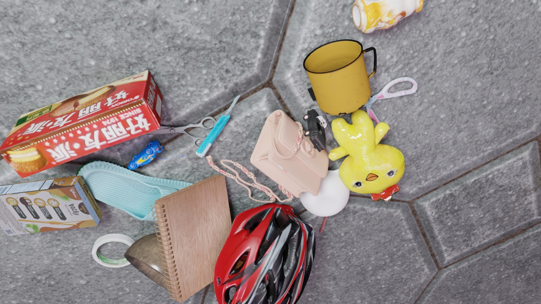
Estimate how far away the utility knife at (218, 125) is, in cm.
72.4
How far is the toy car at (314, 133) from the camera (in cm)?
72.6
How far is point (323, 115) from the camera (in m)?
0.76
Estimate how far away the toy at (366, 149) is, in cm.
78.8
